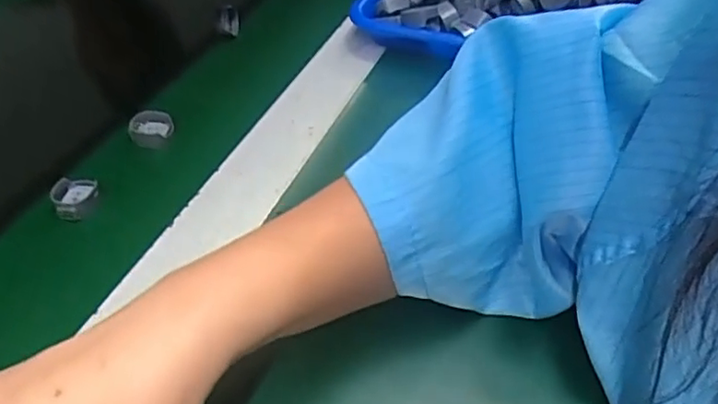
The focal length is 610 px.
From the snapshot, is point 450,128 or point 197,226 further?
point 197,226

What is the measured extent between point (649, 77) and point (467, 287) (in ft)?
0.39

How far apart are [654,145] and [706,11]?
1.94 inches

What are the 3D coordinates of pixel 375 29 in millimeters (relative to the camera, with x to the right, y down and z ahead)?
(13, -133, 465)

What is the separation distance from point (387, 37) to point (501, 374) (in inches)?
10.84

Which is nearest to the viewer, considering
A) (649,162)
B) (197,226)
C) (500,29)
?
(649,162)

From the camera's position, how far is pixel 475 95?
10.88 inches

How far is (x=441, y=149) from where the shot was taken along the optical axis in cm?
26.0

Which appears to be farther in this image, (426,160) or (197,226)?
(197,226)

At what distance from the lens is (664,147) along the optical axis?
216 mm

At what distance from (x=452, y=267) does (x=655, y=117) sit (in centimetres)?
10.5

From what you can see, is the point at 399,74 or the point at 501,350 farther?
the point at 399,74

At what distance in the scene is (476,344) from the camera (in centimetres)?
30.3

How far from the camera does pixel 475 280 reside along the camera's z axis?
28.5cm

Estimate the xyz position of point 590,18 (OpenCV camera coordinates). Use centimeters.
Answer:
(10.0, -7.9, 25.9)

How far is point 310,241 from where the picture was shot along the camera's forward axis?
241mm

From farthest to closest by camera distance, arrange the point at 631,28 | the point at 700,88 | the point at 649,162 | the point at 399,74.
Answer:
1. the point at 399,74
2. the point at 631,28
3. the point at 649,162
4. the point at 700,88

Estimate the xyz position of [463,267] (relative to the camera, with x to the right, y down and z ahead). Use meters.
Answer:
(0.048, 0.030, 0.278)

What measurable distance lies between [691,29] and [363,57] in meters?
0.30

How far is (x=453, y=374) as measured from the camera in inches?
11.59

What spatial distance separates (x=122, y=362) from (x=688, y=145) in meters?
0.20

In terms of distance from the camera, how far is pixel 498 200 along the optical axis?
277mm

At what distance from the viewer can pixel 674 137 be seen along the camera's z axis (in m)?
0.21
